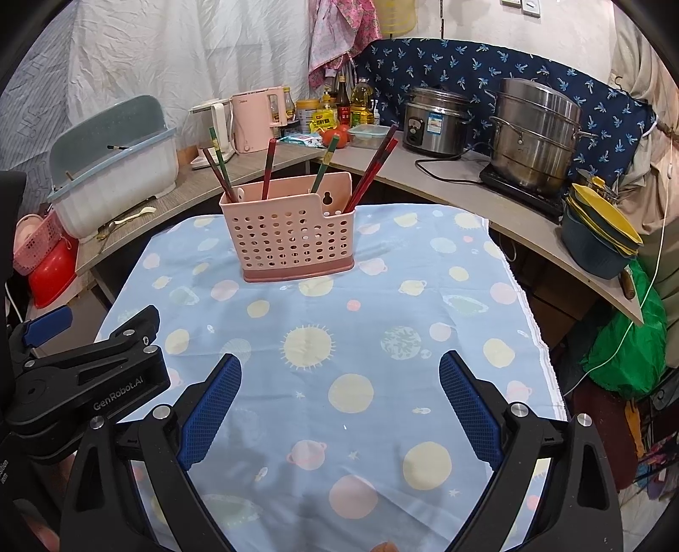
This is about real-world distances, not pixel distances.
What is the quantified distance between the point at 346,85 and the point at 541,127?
884 mm

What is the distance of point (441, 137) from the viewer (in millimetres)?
780

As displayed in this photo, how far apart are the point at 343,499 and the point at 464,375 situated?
21.2 cm

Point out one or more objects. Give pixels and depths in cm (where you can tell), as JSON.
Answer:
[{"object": "rice cooker", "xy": [437, 123], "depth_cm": 74.6}, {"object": "pink perforated utensil holder", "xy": [293, 236], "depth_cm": 37.0}, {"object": "blue planet-print cloth", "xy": [340, 331], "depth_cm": 34.8}, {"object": "steel steamer pot", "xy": [535, 136], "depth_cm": 46.7}, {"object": "blue-lidded dish drainer", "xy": [115, 170]}]

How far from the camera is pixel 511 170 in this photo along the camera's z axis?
59.9cm

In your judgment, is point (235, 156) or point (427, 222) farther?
point (235, 156)

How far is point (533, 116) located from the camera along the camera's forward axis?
0.440 meters

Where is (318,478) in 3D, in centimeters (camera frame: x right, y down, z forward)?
(-2.3, 19.5, 21.5)

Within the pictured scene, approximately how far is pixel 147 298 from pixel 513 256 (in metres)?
0.840

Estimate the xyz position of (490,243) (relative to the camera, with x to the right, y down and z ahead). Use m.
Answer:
(0.292, -0.082, 0.454)

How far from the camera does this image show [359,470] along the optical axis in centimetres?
22.0

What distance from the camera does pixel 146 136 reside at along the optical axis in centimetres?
55.2

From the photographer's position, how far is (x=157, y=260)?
0.459 meters

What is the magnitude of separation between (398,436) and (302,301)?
0.756 feet

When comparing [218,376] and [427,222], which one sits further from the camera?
[427,222]

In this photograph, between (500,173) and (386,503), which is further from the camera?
(500,173)

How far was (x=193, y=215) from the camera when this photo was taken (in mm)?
604

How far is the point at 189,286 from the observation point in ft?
1.337
